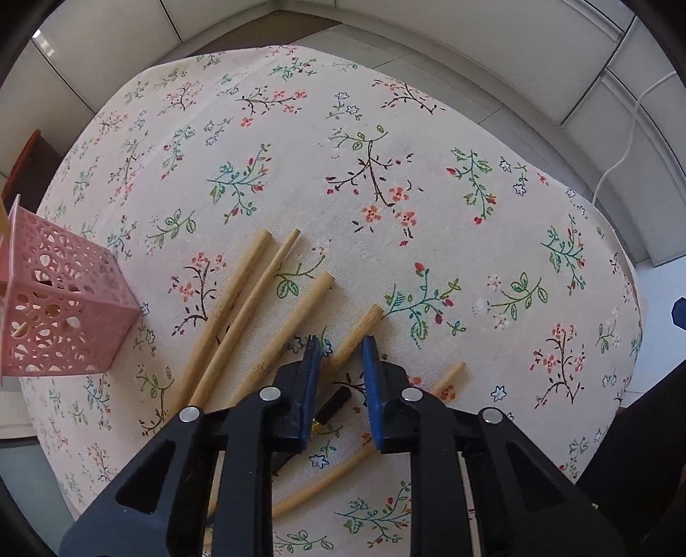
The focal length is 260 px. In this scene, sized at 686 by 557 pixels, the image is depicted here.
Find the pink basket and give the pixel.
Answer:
(64, 300)

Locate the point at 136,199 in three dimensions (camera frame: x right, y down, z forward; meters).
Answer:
(-0.157, -0.062, 0.148)

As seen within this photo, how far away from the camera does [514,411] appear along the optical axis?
0.111m

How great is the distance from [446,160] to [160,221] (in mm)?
188

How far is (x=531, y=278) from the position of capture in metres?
0.125

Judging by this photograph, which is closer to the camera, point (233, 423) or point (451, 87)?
point (233, 423)

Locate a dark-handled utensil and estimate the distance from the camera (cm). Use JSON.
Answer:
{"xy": [332, 405], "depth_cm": 11.6}

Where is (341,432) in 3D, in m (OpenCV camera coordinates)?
(-0.001, 0.074, 0.114)

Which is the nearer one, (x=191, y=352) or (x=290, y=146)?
(x=191, y=352)

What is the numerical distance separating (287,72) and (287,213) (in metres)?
0.141

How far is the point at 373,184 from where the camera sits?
0.139m

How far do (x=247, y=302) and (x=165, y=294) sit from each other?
0.195 feet

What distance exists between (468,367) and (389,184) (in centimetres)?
10.6

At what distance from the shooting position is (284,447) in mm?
66

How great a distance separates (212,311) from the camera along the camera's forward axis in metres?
0.124

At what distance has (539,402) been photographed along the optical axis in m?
0.110

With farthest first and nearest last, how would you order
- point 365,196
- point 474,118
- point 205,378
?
point 474,118 → point 365,196 → point 205,378

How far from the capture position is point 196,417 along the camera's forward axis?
64 mm

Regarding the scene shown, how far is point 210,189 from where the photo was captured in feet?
0.473
